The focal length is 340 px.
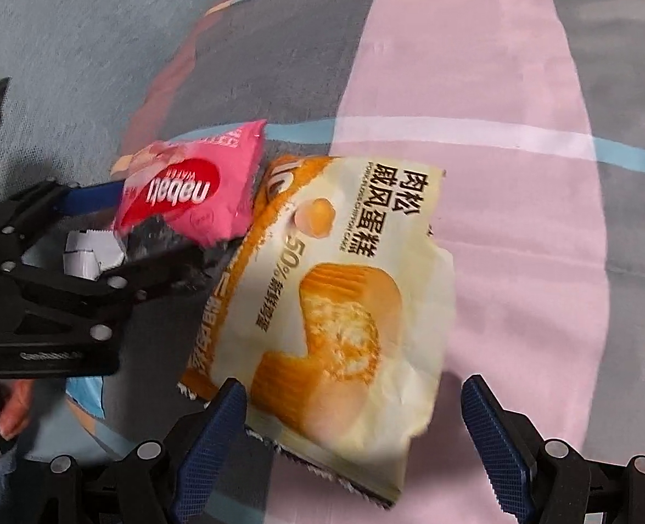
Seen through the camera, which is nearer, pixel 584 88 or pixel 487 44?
pixel 584 88

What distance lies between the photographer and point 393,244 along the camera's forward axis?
0.118 m

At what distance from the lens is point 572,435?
8.9cm

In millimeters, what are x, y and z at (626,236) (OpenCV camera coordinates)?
(127, -15, 99)

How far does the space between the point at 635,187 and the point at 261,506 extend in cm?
23.1

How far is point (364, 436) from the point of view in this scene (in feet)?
0.331

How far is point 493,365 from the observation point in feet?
0.360

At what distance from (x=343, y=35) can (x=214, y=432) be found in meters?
0.228

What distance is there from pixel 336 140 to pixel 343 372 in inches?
4.40

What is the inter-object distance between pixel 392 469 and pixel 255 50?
0.268 meters

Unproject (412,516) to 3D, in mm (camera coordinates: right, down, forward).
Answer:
(34, 102, 104)

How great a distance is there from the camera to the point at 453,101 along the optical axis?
0.146 meters

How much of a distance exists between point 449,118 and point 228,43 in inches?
7.98

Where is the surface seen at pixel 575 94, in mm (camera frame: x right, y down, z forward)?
(126, -92, 123)

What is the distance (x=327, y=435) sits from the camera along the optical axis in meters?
0.105

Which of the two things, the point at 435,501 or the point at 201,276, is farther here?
the point at 201,276

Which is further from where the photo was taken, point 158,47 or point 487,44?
point 158,47

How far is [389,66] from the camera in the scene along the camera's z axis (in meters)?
0.166

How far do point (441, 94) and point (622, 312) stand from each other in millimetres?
132

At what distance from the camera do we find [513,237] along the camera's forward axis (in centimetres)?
11.9

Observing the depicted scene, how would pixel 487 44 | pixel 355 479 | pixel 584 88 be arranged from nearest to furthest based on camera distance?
pixel 355 479 → pixel 584 88 → pixel 487 44

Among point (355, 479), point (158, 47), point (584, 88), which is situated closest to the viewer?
point (355, 479)

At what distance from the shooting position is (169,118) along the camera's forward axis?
0.228 meters
